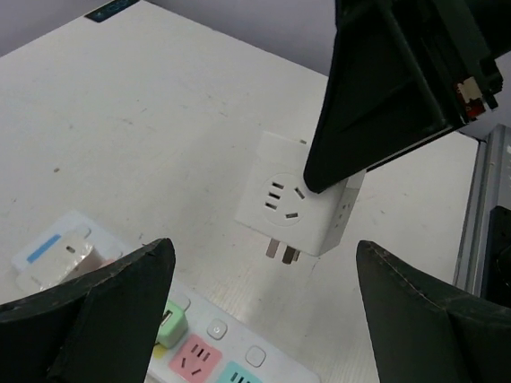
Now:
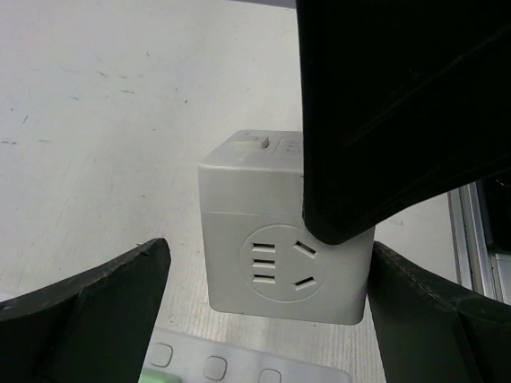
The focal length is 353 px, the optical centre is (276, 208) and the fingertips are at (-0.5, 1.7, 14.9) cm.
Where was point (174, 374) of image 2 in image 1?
[186, 318]
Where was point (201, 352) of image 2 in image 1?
[211, 314]
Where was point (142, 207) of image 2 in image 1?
[203, 198]
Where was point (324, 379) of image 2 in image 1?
[298, 373]
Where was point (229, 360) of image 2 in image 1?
[229, 327]
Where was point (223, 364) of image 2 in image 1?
[224, 329]
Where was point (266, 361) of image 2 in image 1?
[258, 341]
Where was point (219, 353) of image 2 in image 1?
[224, 320]
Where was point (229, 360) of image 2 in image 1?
[230, 327]
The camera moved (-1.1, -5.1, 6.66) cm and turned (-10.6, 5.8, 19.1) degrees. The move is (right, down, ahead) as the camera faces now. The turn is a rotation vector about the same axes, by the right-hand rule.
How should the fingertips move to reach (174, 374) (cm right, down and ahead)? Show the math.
In image 1: (186, 318)
Lens distortion: small
Without the rotation = (186, 318) rotated by (10.6, -5.8, -19.1) degrees = (183, 281)
Parallax in y = 281 − 374 = -93 px
Pixels from centre = 281 − 208 = 73 px
Depth = (focal length × move down − pixels from centre × move ahead) ÷ parallax = (353 × (-5.1) − 73 × 6.66) ÷ (-93) = (-1800.3 − 486.18) ÷ (-93) = -2286.48 ÷ (-93) = 24.6 cm
Right of the camera ≈ -7.2 cm
Down from the camera ≈ 11.7 cm
From the fingertips = (right, down, depth) − fingertips = (-7.2, 11.7, 24.6) − (-0.5, 1.7, 14.9) = (-6.7, 10.0, 9.7) cm
Between the fingers? no
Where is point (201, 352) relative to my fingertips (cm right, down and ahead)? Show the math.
In image 1: (211, 314)
Lens distortion: small
Without the rotation = (211, 314) rotated by (10.6, -5.8, -19.1) degrees = (205, 269)
Parallax in y = 269 − 352 = -83 px
Pixels from centre = 269 − 208 = 61 px
Depth = (focal length × move down − pixels from centre × move ahead) ÷ parallax = (353 × (-5.1) − 61 × 6.66) ÷ (-83) = (-1800.3 − 406.26) ÷ (-83) = -2206.56 ÷ (-83) = 26.6 cm
Right of the camera = (x − centre x) × depth ÷ focal length = (201 − 276) × 26.6 ÷ 353 = -5.7 cm
Down from the camera = (y − centre y) × depth ÷ focal length = (352 − 208) × 26.6 ÷ 353 = 10.9 cm
From the fingertips = (right, down, depth) − fingertips = (-5.7, 10.9, 26.6) − (-0.5, 1.7, 14.9) = (-5.2, 9.2, 11.7) cm
Between the fingers? no
